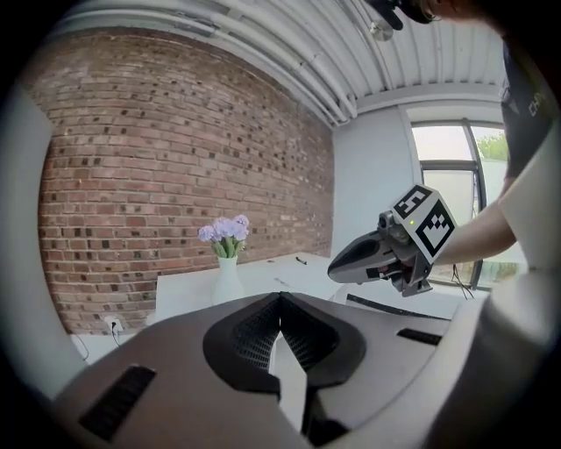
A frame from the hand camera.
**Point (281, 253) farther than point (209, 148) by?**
492 mm

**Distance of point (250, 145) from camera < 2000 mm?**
yes

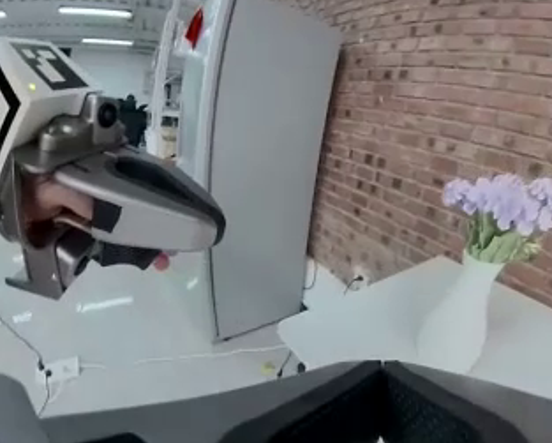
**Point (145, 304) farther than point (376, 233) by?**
574 mm

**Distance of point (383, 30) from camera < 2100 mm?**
yes

